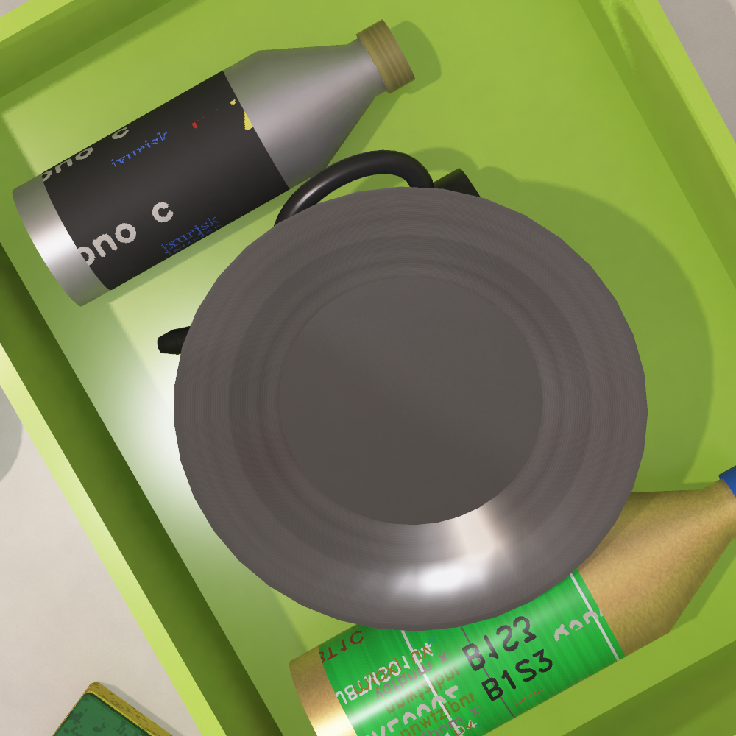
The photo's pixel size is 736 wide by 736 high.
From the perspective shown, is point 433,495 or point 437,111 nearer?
point 433,495

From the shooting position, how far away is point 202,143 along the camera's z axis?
788 mm

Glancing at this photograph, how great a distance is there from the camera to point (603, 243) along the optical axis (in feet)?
2.790

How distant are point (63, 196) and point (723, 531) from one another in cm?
32.0

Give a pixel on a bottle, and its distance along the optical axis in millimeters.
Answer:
(203, 159), 788 millimeters

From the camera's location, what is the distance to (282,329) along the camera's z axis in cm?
76.0

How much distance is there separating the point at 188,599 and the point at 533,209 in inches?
9.28

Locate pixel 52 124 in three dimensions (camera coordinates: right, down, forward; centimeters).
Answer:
(-14.4, -11.1, 84.6)

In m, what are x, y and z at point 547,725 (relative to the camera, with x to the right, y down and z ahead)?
(0.083, 0.166, 0.866)

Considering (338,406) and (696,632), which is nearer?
(338,406)

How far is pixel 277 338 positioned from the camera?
762 mm

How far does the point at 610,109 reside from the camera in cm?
84.6

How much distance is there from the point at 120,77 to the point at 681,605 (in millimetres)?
345

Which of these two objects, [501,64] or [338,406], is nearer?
[338,406]

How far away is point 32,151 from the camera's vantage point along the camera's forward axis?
33.34 inches

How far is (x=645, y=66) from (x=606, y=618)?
234 millimetres

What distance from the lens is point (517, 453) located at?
77.6cm

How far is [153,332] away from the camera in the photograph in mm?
853
